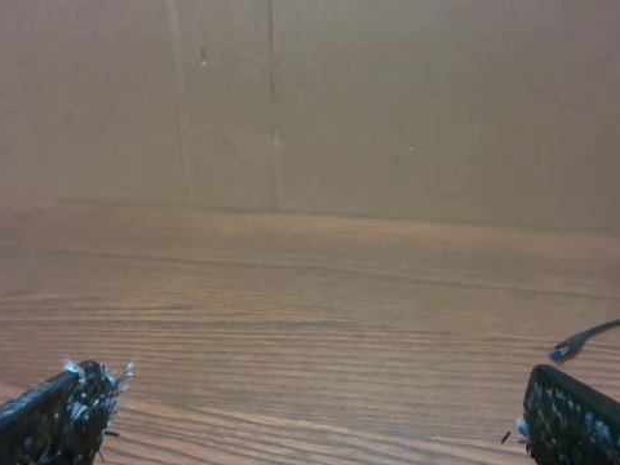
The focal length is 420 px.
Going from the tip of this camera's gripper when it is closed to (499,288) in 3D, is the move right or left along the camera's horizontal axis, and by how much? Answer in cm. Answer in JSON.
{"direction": "right", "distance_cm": 20.5}

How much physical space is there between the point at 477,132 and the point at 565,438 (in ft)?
1.76

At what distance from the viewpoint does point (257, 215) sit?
2.134 ft

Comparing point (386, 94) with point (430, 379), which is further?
point (386, 94)

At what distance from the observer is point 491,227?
1.946 feet

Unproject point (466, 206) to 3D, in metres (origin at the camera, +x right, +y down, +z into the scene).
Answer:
(0.226, -0.038, 0.597)

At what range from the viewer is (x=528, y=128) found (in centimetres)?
54.1

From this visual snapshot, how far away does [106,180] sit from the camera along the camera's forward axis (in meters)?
0.69

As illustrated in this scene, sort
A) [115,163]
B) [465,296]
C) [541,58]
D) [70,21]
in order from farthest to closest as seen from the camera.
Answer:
[115,163]
[70,21]
[541,58]
[465,296]

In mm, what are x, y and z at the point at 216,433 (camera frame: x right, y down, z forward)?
(-66, 142, 298)

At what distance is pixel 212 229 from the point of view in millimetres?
604

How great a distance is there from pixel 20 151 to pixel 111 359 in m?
0.51

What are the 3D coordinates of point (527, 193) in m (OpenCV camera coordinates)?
(0.305, -0.055, 0.575)

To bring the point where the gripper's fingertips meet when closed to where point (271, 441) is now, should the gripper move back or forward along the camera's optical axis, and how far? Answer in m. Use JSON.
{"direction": "forward", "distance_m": 0.196}

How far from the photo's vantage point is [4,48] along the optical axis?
2.077ft

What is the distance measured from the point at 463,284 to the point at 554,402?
0.40m

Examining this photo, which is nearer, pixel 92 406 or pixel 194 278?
pixel 92 406

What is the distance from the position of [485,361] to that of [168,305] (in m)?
0.31

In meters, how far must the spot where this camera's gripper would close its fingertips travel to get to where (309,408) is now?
0.24

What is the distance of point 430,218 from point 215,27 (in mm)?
402

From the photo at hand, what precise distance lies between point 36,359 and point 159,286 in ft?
0.44

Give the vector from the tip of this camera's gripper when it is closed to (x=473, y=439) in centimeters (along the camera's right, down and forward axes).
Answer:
(11.1, 11.0, 19.2)

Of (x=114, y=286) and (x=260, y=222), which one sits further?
(x=260, y=222)

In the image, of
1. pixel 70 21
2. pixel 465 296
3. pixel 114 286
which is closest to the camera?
pixel 465 296

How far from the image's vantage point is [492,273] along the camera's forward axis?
19.06 inches

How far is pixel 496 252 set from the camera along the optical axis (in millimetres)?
529

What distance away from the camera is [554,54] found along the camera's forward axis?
502 mm
